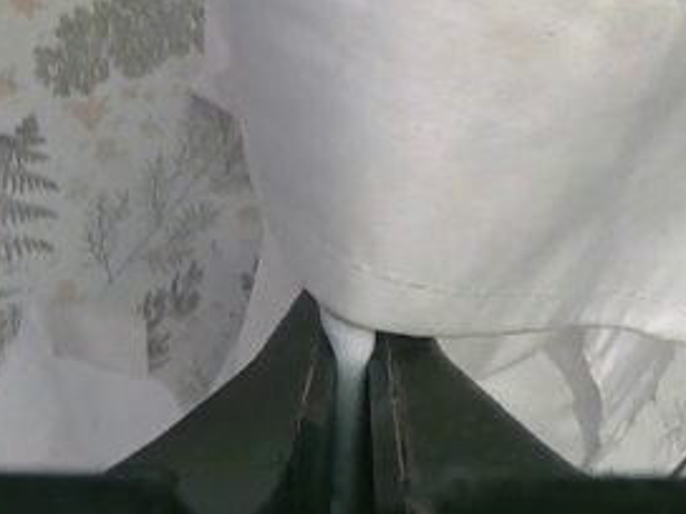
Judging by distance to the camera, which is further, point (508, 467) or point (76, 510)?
point (508, 467)

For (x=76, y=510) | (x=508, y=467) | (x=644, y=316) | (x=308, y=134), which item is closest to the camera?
(x=76, y=510)

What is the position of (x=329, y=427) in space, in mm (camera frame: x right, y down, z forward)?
(-1, 16, 95)

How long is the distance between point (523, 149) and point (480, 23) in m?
0.017

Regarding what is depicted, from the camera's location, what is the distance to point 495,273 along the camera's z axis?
11.8 centimetres

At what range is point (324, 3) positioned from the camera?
0.099m

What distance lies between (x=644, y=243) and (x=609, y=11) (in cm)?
4.5

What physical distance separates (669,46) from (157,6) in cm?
53.5

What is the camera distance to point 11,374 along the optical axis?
0.540 meters

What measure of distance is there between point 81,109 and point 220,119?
0.279 feet

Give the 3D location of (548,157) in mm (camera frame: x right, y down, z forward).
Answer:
(24, -12, 114)

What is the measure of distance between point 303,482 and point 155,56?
55.3 centimetres

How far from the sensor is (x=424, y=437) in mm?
87

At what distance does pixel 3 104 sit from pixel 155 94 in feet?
0.302

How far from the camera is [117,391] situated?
534 mm

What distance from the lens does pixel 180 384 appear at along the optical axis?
534 millimetres

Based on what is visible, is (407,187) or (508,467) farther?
(407,187)

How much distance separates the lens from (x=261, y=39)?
0.105m

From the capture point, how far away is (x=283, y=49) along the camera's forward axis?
0.103 meters

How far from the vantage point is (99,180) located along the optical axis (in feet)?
1.888

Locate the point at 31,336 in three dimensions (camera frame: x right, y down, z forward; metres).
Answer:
(-0.170, 0.042, 0.546)

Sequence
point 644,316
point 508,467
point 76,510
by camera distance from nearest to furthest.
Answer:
point 76,510 < point 508,467 < point 644,316

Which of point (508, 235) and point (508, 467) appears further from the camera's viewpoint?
point (508, 235)
